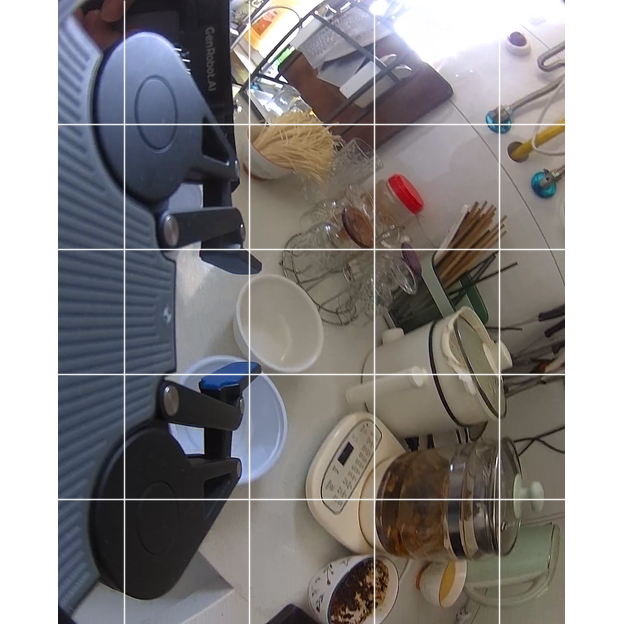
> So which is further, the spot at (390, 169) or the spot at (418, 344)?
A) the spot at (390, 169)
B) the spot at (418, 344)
A
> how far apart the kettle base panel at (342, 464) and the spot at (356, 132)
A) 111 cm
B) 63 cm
B
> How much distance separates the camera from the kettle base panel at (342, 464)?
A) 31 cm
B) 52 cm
A
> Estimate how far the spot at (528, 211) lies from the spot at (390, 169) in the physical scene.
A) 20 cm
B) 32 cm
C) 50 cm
B
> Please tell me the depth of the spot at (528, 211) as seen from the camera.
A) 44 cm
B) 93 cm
A
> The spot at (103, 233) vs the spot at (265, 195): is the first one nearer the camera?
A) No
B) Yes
B
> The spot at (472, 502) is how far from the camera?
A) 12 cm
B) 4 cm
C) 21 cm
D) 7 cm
C
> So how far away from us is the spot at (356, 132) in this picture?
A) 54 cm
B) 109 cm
A
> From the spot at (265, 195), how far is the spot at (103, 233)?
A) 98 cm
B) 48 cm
B
